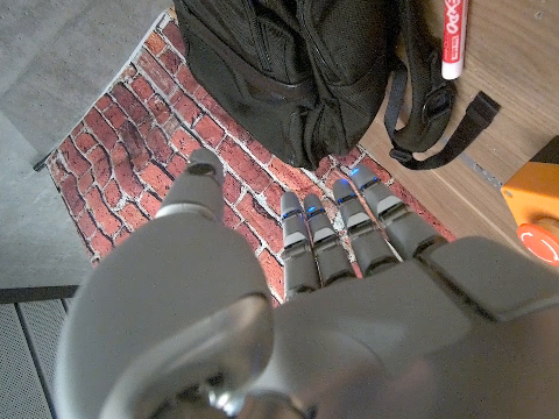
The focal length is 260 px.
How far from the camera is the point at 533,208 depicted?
193mm

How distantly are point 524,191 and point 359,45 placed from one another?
17.5cm

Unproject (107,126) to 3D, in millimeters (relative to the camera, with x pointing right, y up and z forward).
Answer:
(-617, 277, 1022)

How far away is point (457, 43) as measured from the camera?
8.51 inches

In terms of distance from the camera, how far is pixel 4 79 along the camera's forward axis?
0.87 metres

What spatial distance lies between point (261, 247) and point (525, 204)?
57.4 cm

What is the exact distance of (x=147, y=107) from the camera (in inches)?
39.48

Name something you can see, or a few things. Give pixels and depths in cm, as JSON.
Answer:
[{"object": "marker", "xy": [454, 34], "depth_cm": 21.0}, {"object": "red round button", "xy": [545, 242], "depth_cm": 17.9}, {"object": "bag strap", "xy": [433, 116], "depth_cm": 26.7}]

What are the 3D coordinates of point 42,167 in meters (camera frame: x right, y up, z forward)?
(-0.905, 0.148, 1.106)

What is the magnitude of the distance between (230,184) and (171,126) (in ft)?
0.91

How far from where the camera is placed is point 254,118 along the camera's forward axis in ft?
1.29

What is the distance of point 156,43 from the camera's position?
1.01 m

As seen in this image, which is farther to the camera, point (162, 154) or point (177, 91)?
point (177, 91)

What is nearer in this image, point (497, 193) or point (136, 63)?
point (497, 193)

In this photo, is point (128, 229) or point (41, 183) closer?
point (128, 229)

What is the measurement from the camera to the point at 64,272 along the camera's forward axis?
1.57 metres

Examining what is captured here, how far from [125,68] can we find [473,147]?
1160mm

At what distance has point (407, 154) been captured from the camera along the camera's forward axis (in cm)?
36.9
